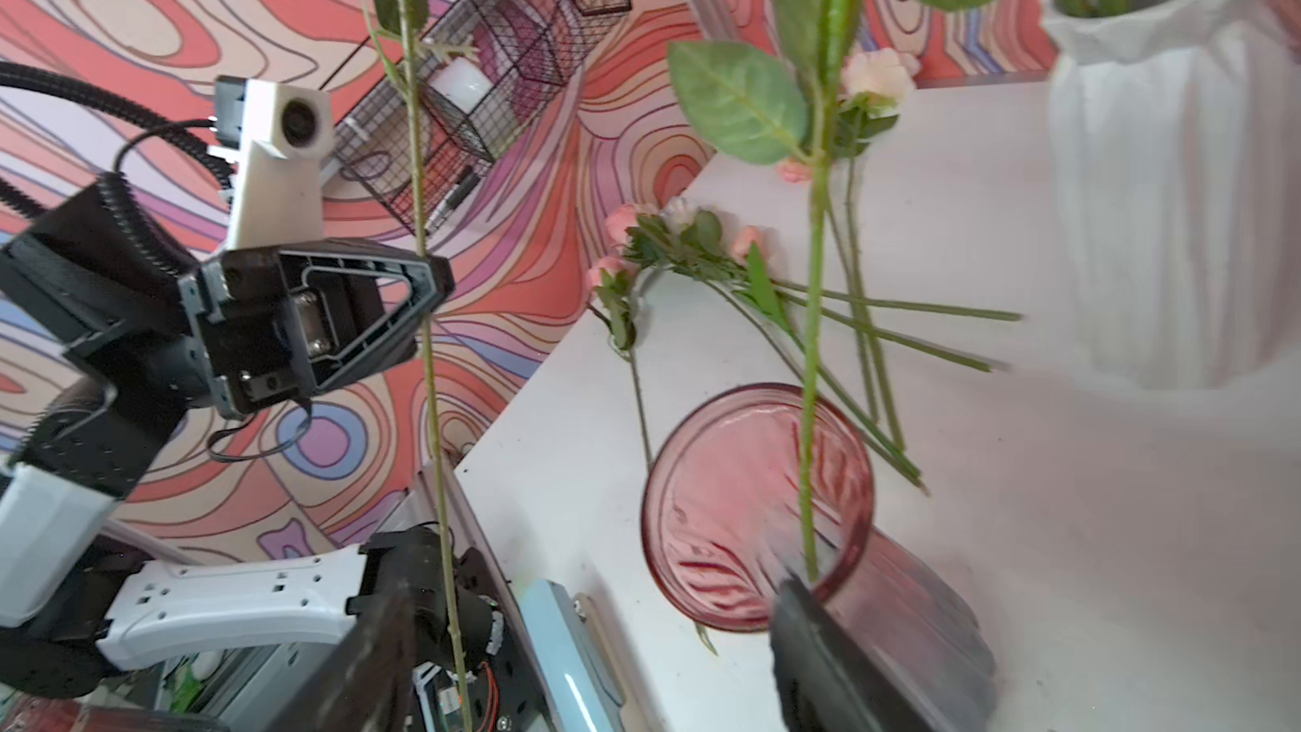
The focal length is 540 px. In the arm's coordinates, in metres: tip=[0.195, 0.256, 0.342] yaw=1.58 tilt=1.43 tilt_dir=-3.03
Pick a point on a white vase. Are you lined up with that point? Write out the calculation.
White vase: pixel (1171, 80)
Going straight down, the gripper lands: below the image
Offset right in the image ≈ 0.222 m
Offset up in the image ≈ 0.181 m
Image right, in the arm's axes = (cos(yaw), sin(yaw)) = (cos(1.58), sin(1.58)) = (-0.009, 1.000)
Image up, in the arm's axes = (-sin(yaw), cos(yaw)) = (-1.000, -0.009)
Move = offset right × image right + offset up × image up = 0.222 × (-0.009, 1.000) + 0.181 × (-1.000, -0.009) = (-0.183, 0.220) m
Goal = tip + move = (0.195, 0.256) + (-0.183, 0.220) = (0.012, 0.476) m
Distance to move = √((-0.183)² + 0.220²) = 0.286 m
Lined up (within 0.02 m)? 0.286 ≥ 0.02, so no
